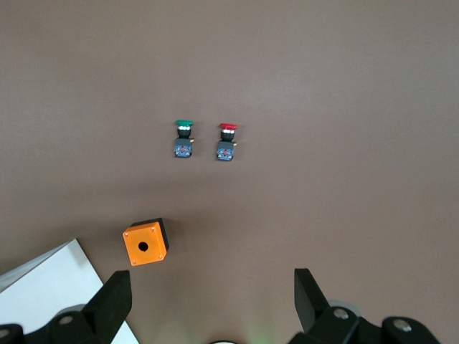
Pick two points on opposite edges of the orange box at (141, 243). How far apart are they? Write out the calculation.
Actual size ≈ 8.6 cm
Endpoints: (126, 247), (166, 237)
Size in the image = √((166 − 126)² + (247 − 237)²) = 41 px
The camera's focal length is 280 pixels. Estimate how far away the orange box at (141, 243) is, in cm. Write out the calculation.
Depth = focal length × actual size ÷ size in the image = 280 × 8.6 ÷ 41 = 58.7 cm
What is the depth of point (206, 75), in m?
0.594
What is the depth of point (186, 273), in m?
0.672
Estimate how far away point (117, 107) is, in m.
0.606
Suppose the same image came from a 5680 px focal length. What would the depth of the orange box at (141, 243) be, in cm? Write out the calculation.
Depth = focal length × actual size ÷ size in the image = 5680 × 8.6 ÷ 41 = 1191.4 cm
